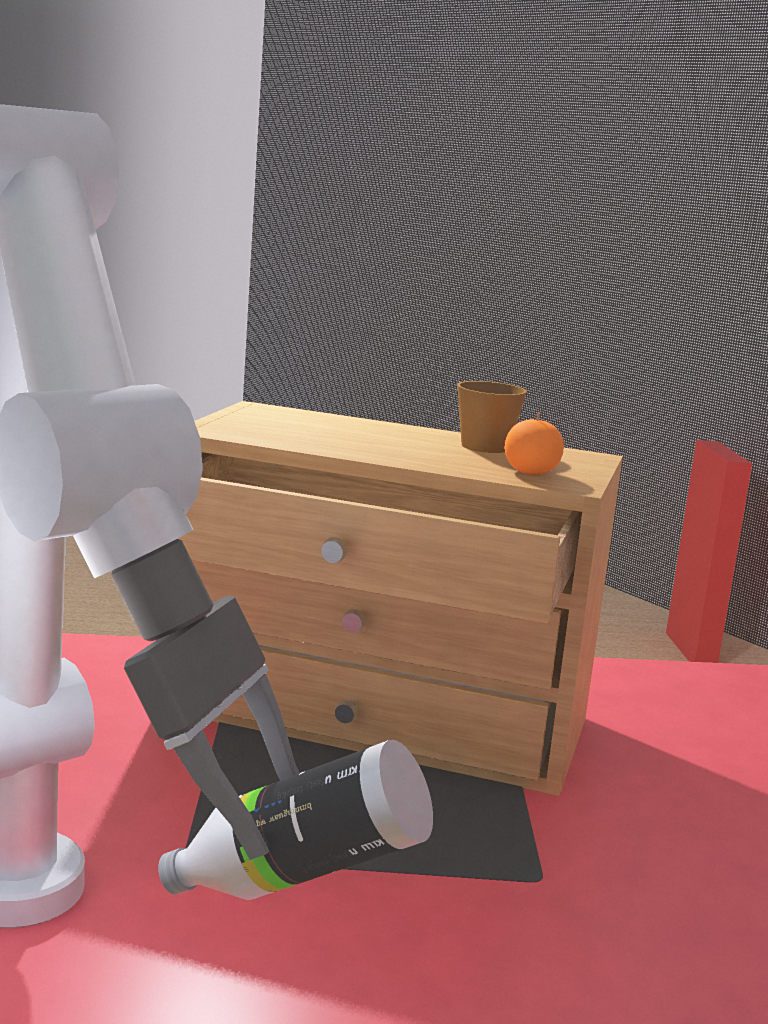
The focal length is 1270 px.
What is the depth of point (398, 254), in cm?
575.2
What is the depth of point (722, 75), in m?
4.366
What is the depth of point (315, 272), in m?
6.236
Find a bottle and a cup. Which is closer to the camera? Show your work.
Bottle: at (311, 825), depth ≈ 82.4 cm
Cup: at (488, 414), depth ≈ 154.0 cm
Comparison: 82.4 < 154.0
Closer to the camera: bottle
